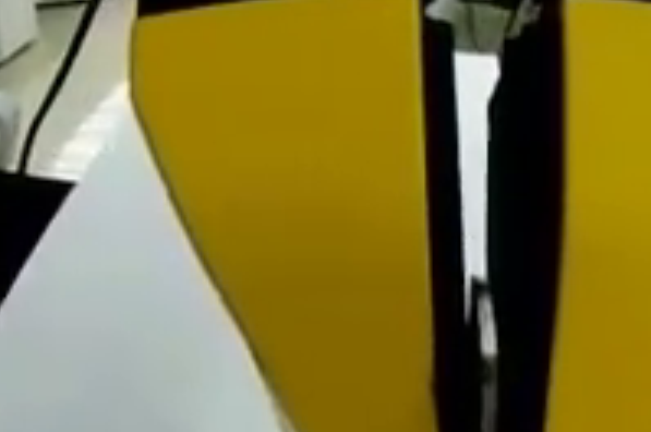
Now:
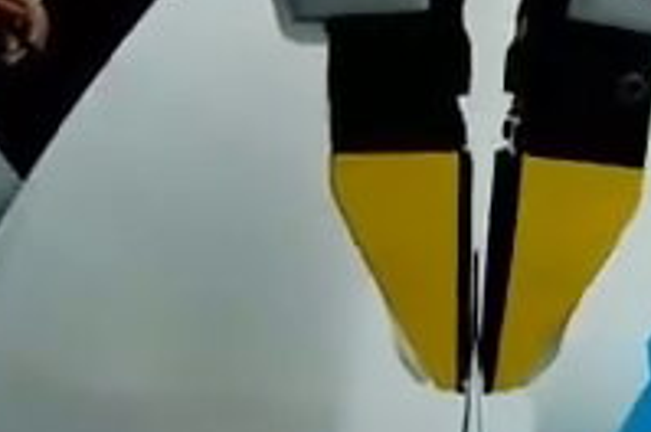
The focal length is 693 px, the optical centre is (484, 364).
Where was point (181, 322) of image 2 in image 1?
out of view
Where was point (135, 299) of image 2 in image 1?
out of view
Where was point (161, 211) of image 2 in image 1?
out of view
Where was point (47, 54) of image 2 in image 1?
out of view
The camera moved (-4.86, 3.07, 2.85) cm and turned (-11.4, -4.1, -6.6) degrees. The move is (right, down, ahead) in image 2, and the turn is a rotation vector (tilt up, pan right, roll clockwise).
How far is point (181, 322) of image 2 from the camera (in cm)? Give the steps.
Match in image 1: out of view, so can't triangulate
Depth by eye ≈ 22.8 cm
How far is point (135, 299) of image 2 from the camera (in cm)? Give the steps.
Match in image 1: out of view, so can't triangulate
Depth by eye ≈ 23.0 cm
